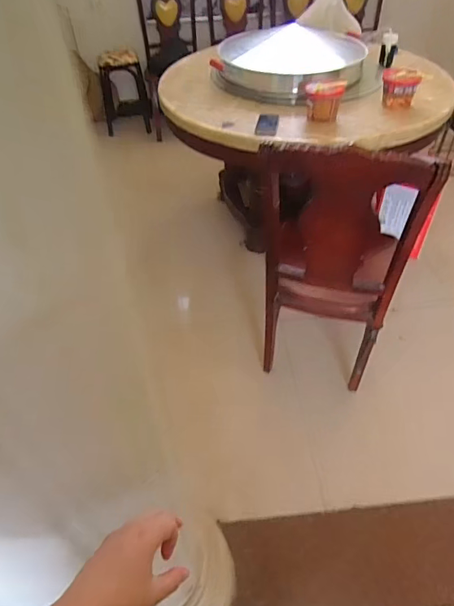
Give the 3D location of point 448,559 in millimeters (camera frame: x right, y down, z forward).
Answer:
(635, 736, 1242)

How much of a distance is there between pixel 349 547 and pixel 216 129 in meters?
1.424

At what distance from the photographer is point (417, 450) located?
1.639 metres

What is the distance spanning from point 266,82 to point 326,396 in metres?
1.292

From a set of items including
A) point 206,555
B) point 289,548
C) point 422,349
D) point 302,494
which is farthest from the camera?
point 422,349

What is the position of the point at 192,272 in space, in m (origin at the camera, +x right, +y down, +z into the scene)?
(-0.159, -0.138, 1.976)

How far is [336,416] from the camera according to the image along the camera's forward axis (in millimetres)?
1715

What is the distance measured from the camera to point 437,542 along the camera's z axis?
1.268 metres

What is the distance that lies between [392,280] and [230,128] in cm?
81.7

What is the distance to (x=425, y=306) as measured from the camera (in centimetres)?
197.9

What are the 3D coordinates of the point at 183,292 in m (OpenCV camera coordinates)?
(-0.190, -0.045, 1.875)

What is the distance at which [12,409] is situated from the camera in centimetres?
36.5

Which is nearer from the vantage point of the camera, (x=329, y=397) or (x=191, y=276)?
(x=329, y=397)

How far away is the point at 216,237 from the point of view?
2.287 metres

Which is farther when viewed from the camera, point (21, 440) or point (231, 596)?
point (231, 596)

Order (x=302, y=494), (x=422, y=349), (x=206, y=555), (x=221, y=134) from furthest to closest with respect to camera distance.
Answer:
(x=422, y=349), (x=221, y=134), (x=302, y=494), (x=206, y=555)

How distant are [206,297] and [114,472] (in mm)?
1390

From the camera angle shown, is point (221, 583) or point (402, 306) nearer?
point (221, 583)

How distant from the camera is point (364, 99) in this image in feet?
5.896

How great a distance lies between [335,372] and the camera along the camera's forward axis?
5.794ft

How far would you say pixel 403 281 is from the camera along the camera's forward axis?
2.027 m

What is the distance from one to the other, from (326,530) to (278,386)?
0.605 metres

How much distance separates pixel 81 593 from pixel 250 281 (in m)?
1.769
